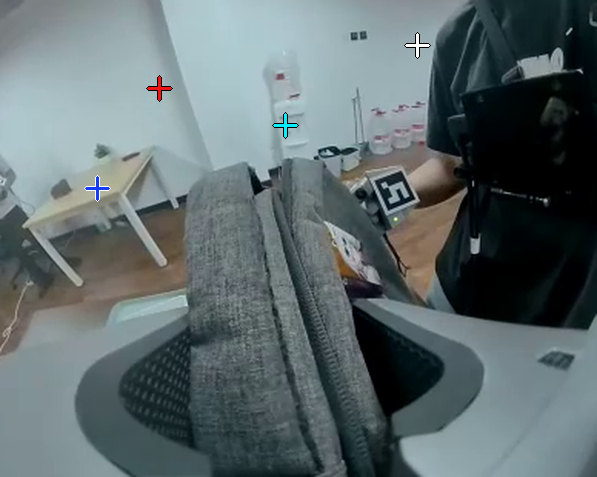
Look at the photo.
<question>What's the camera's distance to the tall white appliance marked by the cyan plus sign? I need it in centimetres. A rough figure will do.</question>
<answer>204</answer>
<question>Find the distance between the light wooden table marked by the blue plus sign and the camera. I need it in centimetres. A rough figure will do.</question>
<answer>137</answer>
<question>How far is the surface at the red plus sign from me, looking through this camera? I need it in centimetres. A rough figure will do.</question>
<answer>162</answer>
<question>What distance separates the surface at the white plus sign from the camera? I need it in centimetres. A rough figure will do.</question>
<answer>210</answer>
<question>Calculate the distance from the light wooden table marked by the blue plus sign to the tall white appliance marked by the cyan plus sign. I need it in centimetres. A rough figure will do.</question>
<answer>172</answer>
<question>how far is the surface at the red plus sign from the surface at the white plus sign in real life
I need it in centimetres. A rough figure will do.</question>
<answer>307</answer>
